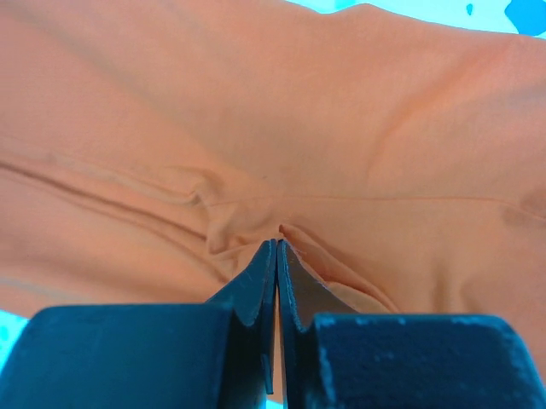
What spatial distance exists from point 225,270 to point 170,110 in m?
0.09

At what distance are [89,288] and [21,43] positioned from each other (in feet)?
0.48

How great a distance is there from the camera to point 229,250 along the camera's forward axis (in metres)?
0.18

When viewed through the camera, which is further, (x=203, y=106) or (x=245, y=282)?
(x=203, y=106)

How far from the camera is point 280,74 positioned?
0.17m

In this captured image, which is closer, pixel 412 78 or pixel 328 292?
pixel 328 292

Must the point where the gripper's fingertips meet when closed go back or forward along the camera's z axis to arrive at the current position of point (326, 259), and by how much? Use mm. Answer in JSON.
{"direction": "forward", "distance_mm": 22}

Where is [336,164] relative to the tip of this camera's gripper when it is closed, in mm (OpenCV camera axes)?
(29, -40, 15)

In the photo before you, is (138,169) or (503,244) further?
(138,169)

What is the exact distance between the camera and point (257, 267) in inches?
4.33

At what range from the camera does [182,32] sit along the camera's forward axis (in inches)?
6.83

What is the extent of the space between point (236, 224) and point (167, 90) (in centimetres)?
8.1

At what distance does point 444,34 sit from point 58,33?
202 mm

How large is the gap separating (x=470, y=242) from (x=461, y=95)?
2.81 inches

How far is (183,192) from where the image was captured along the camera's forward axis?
0.18 meters

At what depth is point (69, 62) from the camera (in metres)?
0.18

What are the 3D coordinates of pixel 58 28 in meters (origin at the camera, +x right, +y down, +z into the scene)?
(-0.122, -0.100, 0.183)

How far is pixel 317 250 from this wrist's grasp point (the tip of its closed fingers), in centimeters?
3.0

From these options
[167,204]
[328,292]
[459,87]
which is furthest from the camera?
[167,204]

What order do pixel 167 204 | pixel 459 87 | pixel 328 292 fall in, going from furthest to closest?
pixel 167 204, pixel 459 87, pixel 328 292

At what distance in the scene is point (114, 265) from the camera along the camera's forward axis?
0.20 metres

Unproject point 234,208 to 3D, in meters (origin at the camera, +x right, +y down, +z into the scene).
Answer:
(-0.024, -0.001, 0.176)

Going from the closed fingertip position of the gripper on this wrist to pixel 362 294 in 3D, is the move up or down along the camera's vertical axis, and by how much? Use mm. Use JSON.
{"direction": "down", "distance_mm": 26}

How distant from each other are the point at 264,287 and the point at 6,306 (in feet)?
0.73

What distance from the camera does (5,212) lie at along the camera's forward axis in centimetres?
20.8

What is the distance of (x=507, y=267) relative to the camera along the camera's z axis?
6.42 inches

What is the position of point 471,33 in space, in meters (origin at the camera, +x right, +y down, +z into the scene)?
(0.089, -0.082, 0.154)
